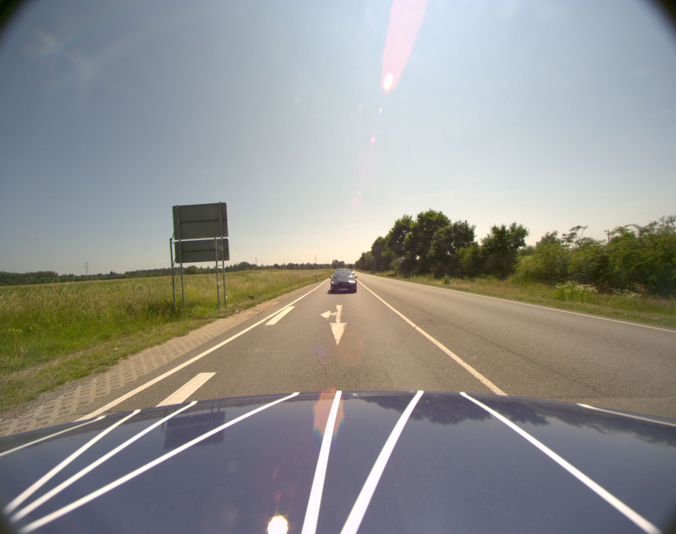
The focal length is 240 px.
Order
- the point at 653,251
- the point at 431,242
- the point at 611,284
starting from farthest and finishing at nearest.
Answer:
the point at 431,242 → the point at 611,284 → the point at 653,251

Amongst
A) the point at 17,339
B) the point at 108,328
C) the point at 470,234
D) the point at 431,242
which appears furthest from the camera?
the point at 431,242

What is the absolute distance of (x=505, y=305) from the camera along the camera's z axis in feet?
31.0

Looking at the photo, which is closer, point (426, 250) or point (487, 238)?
point (487, 238)

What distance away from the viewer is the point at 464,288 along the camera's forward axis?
54.8 feet

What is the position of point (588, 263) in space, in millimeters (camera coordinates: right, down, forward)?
(12292, -150, 11705)

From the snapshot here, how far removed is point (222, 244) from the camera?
9866mm

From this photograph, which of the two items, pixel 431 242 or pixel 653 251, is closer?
pixel 653 251

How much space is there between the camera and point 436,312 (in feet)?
28.3

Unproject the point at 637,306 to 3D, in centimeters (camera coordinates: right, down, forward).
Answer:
(955, 128, 759)

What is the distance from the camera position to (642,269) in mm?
9376

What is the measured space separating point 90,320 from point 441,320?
10.0 m

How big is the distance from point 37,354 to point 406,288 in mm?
17151

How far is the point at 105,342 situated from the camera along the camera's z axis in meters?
5.86

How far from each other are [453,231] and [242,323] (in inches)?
1057

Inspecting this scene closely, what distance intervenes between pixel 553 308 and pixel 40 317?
51.0 feet

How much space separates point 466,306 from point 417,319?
351 centimetres

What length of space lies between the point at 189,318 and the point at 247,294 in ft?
20.1

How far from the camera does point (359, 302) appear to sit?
38.5 feet

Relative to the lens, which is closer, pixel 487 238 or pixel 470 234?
pixel 487 238

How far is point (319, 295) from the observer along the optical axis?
584 inches

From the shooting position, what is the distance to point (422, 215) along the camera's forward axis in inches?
1460

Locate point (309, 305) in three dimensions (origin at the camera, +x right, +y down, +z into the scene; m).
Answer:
(-1.28, 1.76, 11.11)
